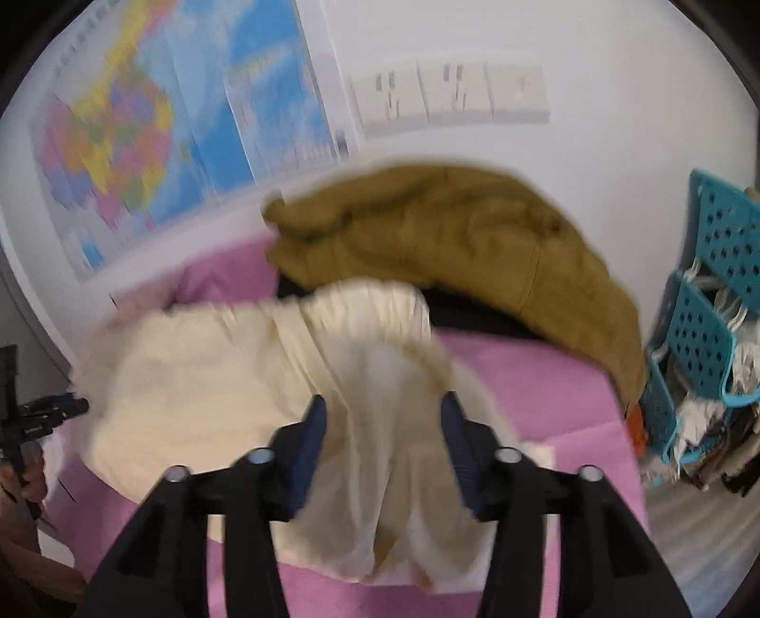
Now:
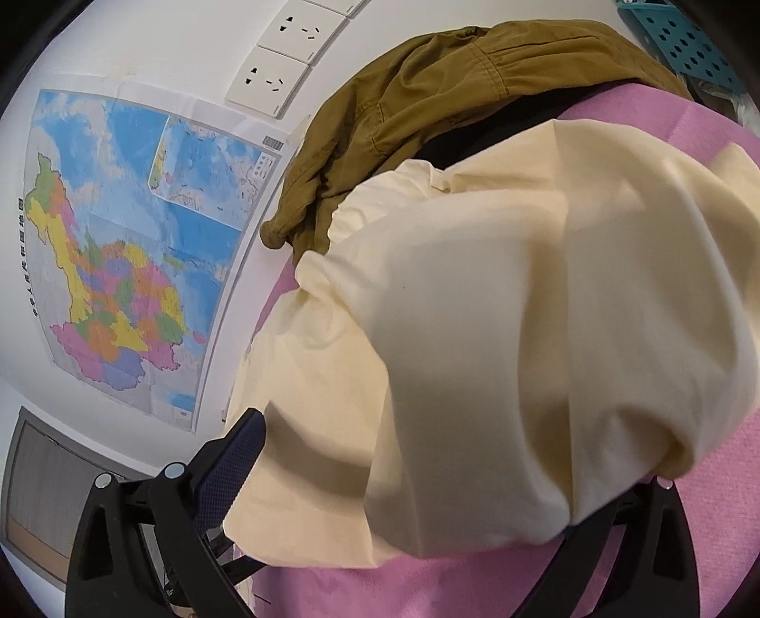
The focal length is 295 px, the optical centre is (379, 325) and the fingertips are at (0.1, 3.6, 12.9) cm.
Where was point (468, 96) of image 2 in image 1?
[494, 292]
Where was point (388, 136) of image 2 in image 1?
[421, 258]
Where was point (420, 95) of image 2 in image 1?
[468, 252]
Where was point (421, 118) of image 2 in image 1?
[451, 275]
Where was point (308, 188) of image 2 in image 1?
[331, 214]
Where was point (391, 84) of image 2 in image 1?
[461, 211]
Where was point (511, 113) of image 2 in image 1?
[502, 321]
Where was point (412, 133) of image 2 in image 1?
[439, 273]
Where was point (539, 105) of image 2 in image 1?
[522, 333]
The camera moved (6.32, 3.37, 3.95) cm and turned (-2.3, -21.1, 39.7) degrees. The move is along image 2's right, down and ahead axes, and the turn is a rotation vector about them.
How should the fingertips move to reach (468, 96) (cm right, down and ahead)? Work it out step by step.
Match in image 1: (494, 292)
Lens distortion: too large to triangulate
Depth: about 14.0 cm
Right of the camera: about 5.6 cm
Down from the camera: about -14.6 cm
Offset = (right, down, depth) - fingertips = (5.6, -14.6, 14.0) - (0.1, 3.6, 12.9) = (5.5, -18.2, 1.1) cm
Would closing now pinch that exact spot? no
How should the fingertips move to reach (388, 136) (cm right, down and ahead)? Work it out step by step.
Match in image 1: (421, 258)
Lens distortion: large, but it mostly cancels out here
With the camera's turn undone = (421, 258) rotated by (2.3, 21.1, -39.7) degrees = (469, 188)
Shift in x = 469 - 388 = 81 px
Pixels from centre = 469 - 379 = 90 px
Depth = (focal length * move right - pixels from centre * move ahead) / shift = (295 * 6.32 - 90 * 3.95) / 81 = (1864.4 - 355.5) / 81 = 1508.9 / 81 = 18.6 cm
Right of the camera: about 0.6 cm
Down from the camera: about -14.0 cm
Offset = (right, down, depth) - fingertips = (0.6, -14.0, 18.6) - (0.1, 3.6, 12.9) = (0.5, -17.6, 5.7) cm
Would closing now pinch that exact spot? no
